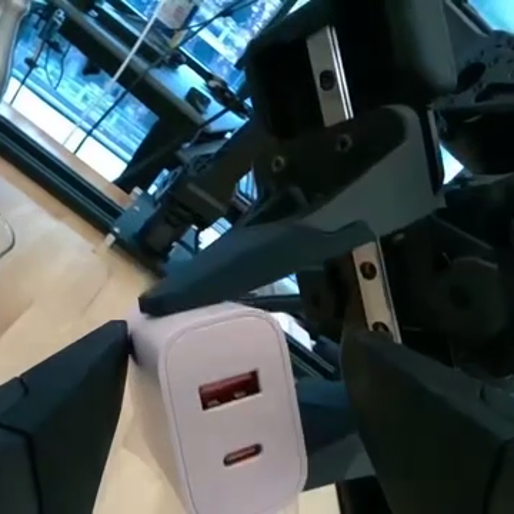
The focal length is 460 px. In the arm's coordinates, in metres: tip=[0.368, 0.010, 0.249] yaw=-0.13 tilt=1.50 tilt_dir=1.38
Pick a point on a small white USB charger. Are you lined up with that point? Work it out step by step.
Small white USB charger: at (222, 393)
Where the gripper would land, going straight down: below the picture
Error right in the picture ≈ -0.005 m
Error up in the picture ≈ -0.021 m, after correcting for the viewing angle (in raw pixels, the point is above the landing spot)
Picture right, in the arm's axes = (cos(yaw), sin(yaw)) = (cos(-0.13), sin(-0.13)) = (0.992, -0.130)
Picture up, in the arm's axes = (-sin(yaw), cos(yaw)) = (0.130, 0.992)
Move = error right × picture right + error up × picture up = -0.005 × (0.992, -0.130) + (-0.021) × (0.130, 0.992) = (-0.008, -0.020) m
Goal = tip + move = (0.368, 0.010) + (-0.008, -0.020) = (0.360, -0.010) m
Distance to move = √((-0.008)² + (-0.020)²) = 0.022 m
Lined up (within 0.02 m)? 0.022 ≥ 0.02, so no
